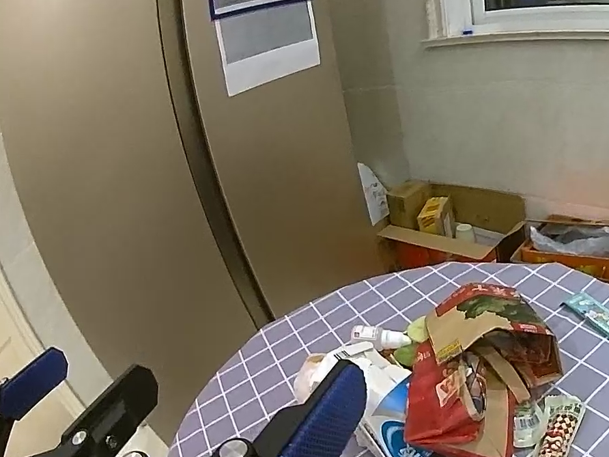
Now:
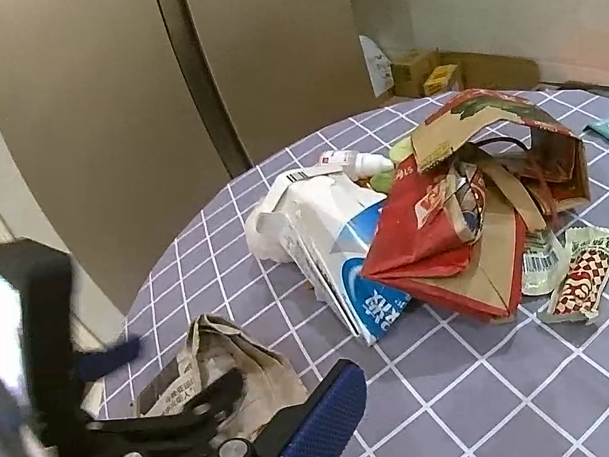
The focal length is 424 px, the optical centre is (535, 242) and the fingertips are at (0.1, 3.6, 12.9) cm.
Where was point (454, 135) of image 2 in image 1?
[461, 335]
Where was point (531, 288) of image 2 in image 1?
[520, 442]
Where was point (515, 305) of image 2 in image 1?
[509, 456]
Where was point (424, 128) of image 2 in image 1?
[436, 318]
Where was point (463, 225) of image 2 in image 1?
[474, 409]
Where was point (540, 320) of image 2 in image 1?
out of view
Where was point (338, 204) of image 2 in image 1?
[377, 382]
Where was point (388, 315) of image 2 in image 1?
out of view
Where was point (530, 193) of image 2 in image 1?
[518, 372]
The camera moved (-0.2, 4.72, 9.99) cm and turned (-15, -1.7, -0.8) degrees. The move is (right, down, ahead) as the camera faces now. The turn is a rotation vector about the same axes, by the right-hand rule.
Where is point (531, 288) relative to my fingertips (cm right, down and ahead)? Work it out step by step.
In image 1: (520, 442)
Lens distortion: too large to triangulate
Depth: about 24.5 cm
Right of the camera = (x - centre x) * depth / focal length = (531 - 535) * 24.5 / 424 = -0.2 cm
Down from the camera = (y - centre y) * depth / focal length = (288 - 242) * 24.5 / 424 = 2.7 cm
Offset = (right, down, depth) - fingertips = (-0.2, 2.7, 24.5) - (0.1, 3.6, 12.9) = (-0.3, -0.9, 11.6) cm
If I closed now, would that point be between the fingertips? no
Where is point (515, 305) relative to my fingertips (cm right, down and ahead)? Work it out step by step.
In image 1: (509, 456)
Lens distortion: too large to triangulate
Depth: about 21.4 cm
Right of the camera = (x - centre x) * depth / focal length = (515 - 535) * 21.4 / 424 = -1.0 cm
Down from the camera = (y - centre y) * depth / focal length = (305 - 242) * 21.4 / 424 = 3.2 cm
Offset = (right, down, depth) - fingertips = (-1.0, 3.2, 21.4) - (0.1, 3.6, 12.9) = (-1.1, -0.4, 8.5) cm
If I closed now, would that point be between the fingertips? no
